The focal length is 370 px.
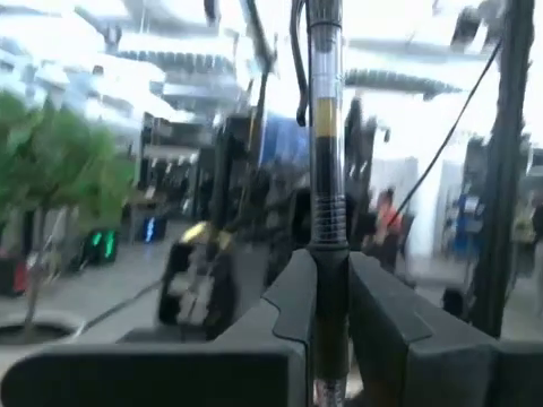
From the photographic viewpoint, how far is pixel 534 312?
3.992m

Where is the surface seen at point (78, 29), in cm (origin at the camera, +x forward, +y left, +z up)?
(467.4, 236.1, 213.7)

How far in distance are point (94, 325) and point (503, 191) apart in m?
3.224

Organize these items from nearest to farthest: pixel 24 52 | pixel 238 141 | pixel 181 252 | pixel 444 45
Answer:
1. pixel 181 252
2. pixel 238 141
3. pixel 444 45
4. pixel 24 52

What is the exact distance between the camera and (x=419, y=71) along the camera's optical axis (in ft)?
14.417

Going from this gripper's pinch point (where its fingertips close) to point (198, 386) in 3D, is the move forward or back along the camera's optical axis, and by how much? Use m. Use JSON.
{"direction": "back", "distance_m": 0.071}

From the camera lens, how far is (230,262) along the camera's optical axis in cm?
23.6

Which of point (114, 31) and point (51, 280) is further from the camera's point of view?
point (114, 31)

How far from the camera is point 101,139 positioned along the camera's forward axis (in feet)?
1.694

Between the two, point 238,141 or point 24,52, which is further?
point 24,52

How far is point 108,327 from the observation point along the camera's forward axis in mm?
3013

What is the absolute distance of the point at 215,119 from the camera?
5302 millimetres

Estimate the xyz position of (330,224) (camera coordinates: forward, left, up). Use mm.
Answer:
(101, -17, -6)

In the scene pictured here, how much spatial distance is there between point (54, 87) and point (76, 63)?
16.04 inches

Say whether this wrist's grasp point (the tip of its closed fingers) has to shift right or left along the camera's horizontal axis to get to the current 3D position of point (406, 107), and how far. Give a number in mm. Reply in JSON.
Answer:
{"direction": "right", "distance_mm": 1708}

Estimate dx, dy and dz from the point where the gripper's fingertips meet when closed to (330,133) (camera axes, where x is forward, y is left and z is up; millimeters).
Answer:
(-6, 2, 40)

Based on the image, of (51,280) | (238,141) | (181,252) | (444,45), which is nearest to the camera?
(181,252)

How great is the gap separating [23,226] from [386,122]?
4345 millimetres

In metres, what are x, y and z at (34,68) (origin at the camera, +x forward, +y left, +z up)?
(4.768, 2.939, 1.684)

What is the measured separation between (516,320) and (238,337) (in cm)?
468.8

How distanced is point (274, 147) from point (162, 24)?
422.1 centimetres

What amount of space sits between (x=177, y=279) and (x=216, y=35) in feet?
16.260

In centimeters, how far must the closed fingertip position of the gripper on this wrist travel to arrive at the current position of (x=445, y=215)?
515.9

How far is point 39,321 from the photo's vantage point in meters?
0.571

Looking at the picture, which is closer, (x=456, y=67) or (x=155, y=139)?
(x=456, y=67)

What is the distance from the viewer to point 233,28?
4.536 metres

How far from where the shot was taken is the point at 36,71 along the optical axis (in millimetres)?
4781
